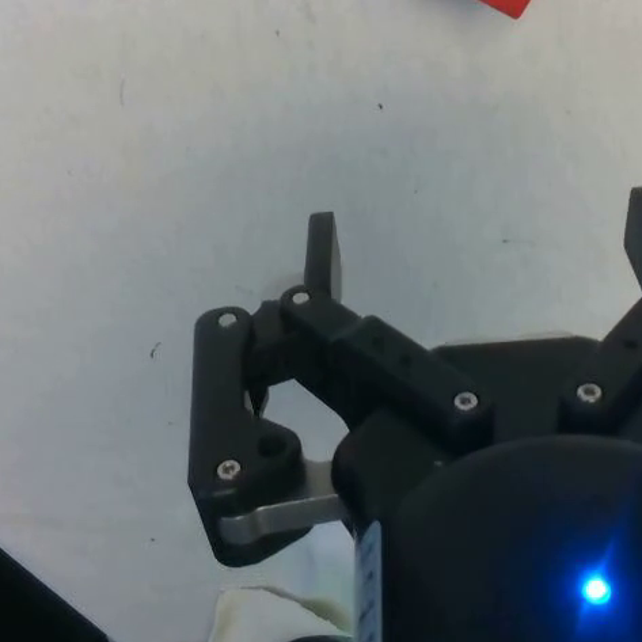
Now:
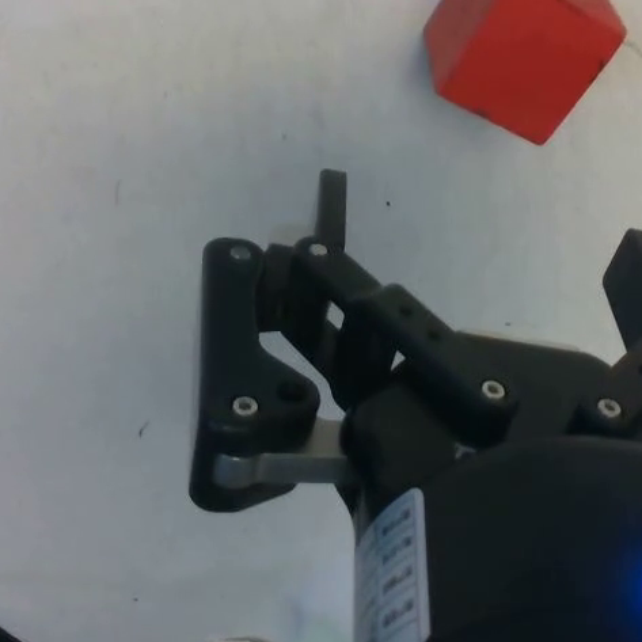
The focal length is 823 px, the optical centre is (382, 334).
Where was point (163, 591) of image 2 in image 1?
[179, 531]
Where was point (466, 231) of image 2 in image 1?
[458, 136]
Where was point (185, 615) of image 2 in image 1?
[200, 559]
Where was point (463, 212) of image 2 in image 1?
[454, 115]
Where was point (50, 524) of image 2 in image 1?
[69, 453]
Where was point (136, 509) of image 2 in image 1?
[150, 439]
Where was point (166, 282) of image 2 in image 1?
[170, 191]
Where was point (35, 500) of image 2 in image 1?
[54, 426]
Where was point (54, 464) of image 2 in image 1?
[71, 387]
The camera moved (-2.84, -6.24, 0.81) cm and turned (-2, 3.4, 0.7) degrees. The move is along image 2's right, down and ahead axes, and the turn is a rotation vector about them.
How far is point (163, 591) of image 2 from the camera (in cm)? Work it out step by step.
Same point in image 1: (179, 531)
Lens distortion: small
Without the rotation = (179, 531) rotated by (2, -3.4, -0.7) degrees = (130, 507)
Shift in y = 507 − 591 = -84 px
Pixels from centre = 507 − 334 = 173 px
Depth = (focal length × move down − pixels from centre × move ahead) / shift = (823 × (-6.24) − 173 × 0.81) / (-84) = (-5135.52 − 140.13) / (-84) = -5275.65 / (-84) = 62.8 cm
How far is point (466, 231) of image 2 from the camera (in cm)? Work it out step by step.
Same point in image 1: (458, 136)
Lens distortion: small
Without the rotation = (458, 136) rotated by (2, -3.4, -0.7) degrees = (407, 105)
Shift in y = 105 − 231 = -126 px
Pixels from centre = 105 − 334 = -229 px
Depth = (focal length × move down − pixels from centre × move ahead) / shift = (823 × (-6.24) − (-229) × 0.81) / (-126) = (-5135.52 − (-185.49)) / (-126) = -4950.03 / (-126) = 39.3 cm
